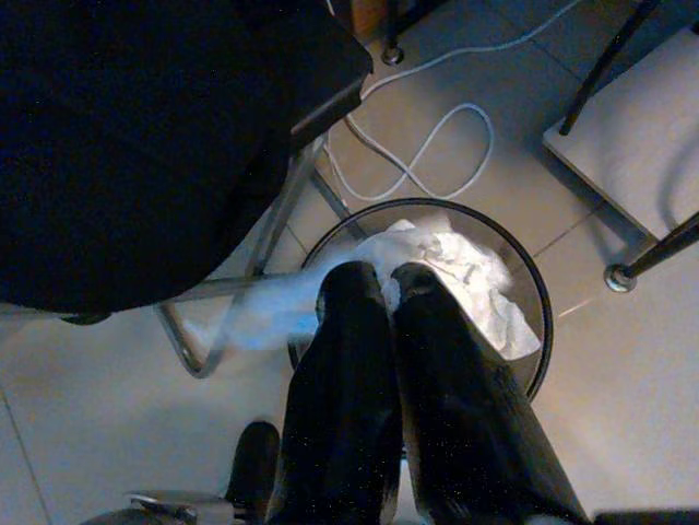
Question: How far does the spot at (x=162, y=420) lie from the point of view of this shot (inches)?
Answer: Somewhere near 27.6 in.

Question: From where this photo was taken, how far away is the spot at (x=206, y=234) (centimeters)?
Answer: 24.1 cm or so.

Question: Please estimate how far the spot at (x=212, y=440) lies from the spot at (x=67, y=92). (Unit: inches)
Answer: It's about 24.0 in.

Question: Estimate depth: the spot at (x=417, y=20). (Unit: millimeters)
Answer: Approximately 807 mm.

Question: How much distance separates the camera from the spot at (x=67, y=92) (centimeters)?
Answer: Approximately 19.1 cm.

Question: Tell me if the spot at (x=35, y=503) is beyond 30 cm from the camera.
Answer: Yes

